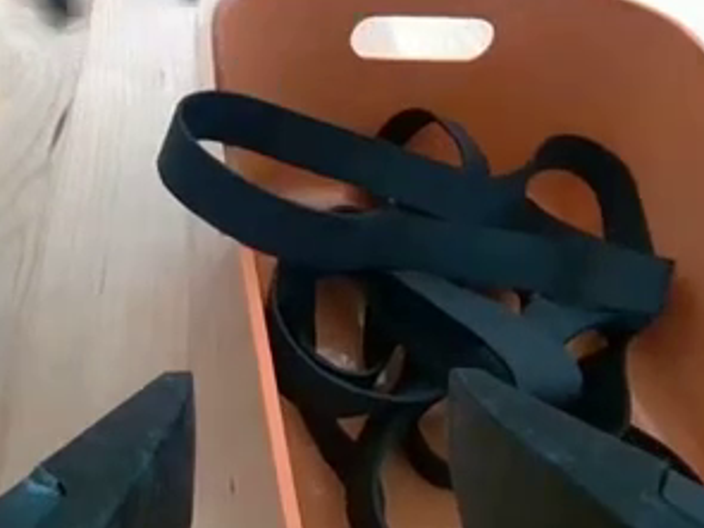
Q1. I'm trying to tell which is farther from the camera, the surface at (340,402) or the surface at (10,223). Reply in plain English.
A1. The surface at (10,223), it's more distant.

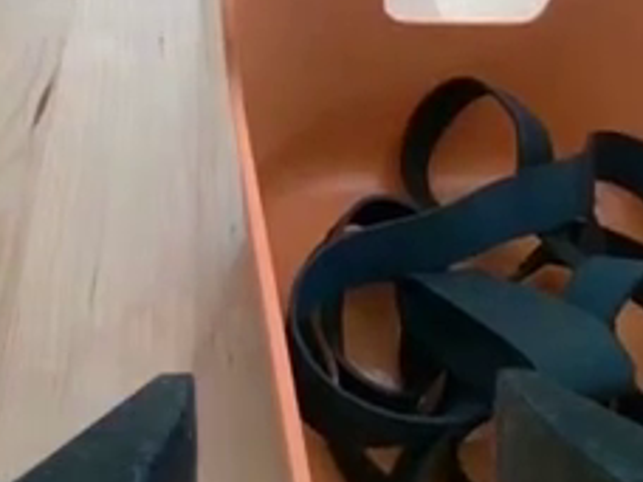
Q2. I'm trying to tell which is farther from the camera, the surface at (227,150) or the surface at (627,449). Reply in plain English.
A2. The surface at (227,150), it's more distant.

